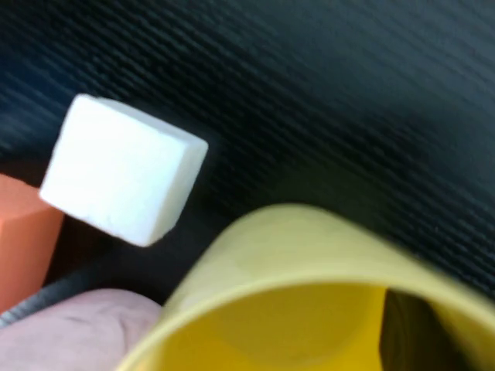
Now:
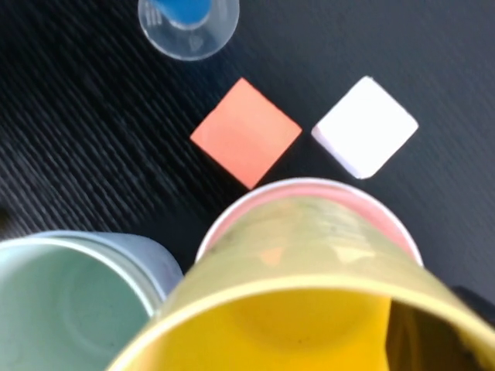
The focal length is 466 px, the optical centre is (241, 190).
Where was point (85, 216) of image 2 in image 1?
out of view
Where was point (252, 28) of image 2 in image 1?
out of view
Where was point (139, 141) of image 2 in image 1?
out of view
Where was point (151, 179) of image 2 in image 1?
out of view
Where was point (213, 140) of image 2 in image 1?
out of view
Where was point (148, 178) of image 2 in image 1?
out of view
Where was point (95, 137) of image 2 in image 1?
out of view
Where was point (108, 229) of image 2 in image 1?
out of view
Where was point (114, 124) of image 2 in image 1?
out of view
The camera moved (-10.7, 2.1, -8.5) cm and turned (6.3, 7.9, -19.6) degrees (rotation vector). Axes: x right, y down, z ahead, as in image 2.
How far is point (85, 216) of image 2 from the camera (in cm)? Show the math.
Match in image 1: out of view, so can't triangulate
Estimated depth: about 25.7 cm
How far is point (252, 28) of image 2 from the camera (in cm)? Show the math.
Match in image 1: out of view, so can't triangulate
Estimated depth: about 25.4 cm
